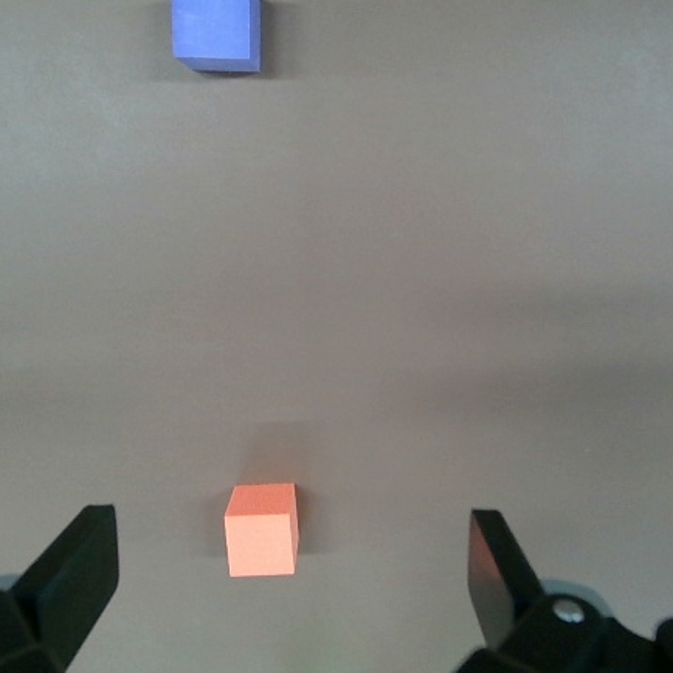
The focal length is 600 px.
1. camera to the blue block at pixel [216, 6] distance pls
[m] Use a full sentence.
Looking through the camera, the blue block at pixel [216, 6] is about 0.448m away.
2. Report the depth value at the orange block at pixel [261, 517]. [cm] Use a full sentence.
The depth of the orange block at pixel [261, 517] is 54.3cm.
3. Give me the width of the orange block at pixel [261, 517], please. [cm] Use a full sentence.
The orange block at pixel [261, 517] has a width of 6.5cm.
